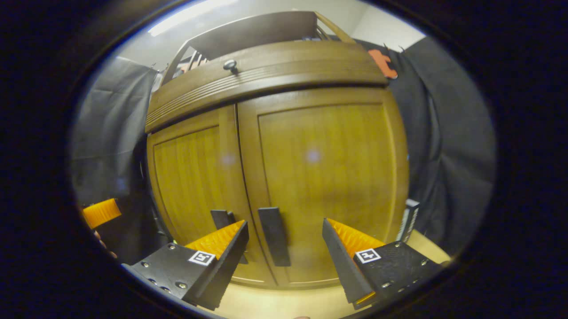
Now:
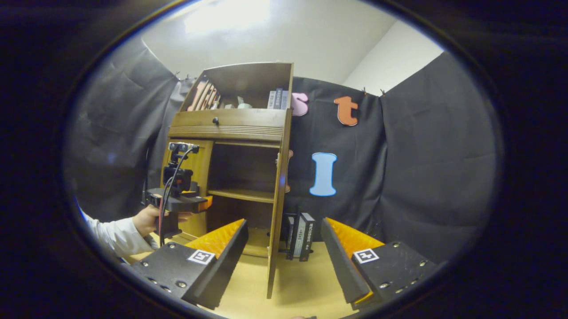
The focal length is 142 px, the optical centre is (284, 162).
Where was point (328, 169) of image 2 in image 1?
hidden
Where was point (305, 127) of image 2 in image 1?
hidden
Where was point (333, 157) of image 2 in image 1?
hidden
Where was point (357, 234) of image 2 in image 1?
on the gripper
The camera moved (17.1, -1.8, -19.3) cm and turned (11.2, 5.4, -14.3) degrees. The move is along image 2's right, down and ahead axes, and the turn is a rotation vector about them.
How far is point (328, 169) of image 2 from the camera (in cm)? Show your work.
Same point in image 1: hidden, so can't triangulate
Estimated depth: about 84.0 cm
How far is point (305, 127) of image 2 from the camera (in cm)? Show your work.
Same point in image 1: hidden, so can't triangulate
Estimated depth: about 90.4 cm
